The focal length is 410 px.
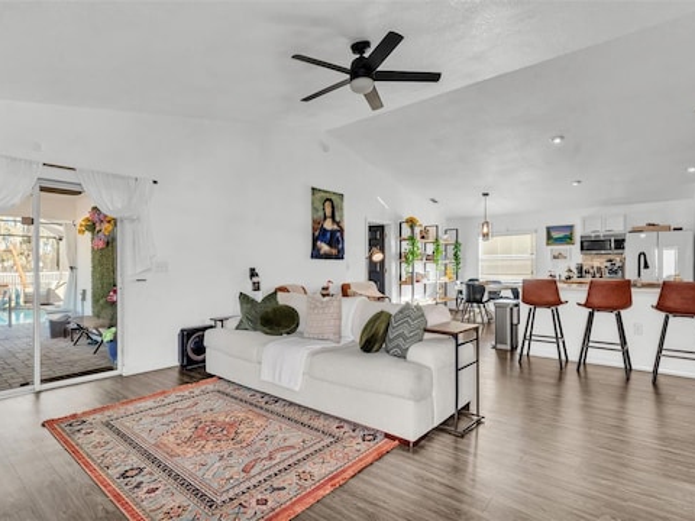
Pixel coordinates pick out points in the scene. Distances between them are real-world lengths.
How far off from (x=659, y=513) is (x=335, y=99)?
478 cm

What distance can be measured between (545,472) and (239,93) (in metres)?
4.44

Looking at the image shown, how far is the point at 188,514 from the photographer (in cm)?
204

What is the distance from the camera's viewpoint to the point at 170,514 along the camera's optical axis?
6.70 ft

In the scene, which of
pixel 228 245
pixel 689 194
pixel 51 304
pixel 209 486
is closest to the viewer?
pixel 209 486

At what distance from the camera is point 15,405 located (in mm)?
3566

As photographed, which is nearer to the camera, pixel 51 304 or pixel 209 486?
pixel 209 486

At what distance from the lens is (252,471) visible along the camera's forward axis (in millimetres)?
2451

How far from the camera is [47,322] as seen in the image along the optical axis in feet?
14.9

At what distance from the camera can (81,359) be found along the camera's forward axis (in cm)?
476

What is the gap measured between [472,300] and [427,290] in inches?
65.4

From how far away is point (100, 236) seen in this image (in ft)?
15.9

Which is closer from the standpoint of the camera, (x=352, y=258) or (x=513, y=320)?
(x=513, y=320)

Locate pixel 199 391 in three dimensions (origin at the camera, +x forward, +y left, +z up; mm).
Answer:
(3972, 1463, -1287)

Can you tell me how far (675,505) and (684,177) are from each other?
694cm

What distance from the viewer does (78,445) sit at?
279cm

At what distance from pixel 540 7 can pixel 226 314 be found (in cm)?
482

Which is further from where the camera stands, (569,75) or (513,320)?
(513,320)

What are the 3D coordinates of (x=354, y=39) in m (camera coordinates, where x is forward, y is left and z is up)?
(3.50, -0.05, 1.88)

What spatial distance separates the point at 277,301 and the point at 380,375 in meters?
1.93

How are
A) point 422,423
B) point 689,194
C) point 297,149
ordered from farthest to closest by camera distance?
point 689,194 → point 297,149 → point 422,423

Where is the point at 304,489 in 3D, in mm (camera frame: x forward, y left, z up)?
(2260, 240, -1270)

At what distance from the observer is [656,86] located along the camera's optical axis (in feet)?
15.5
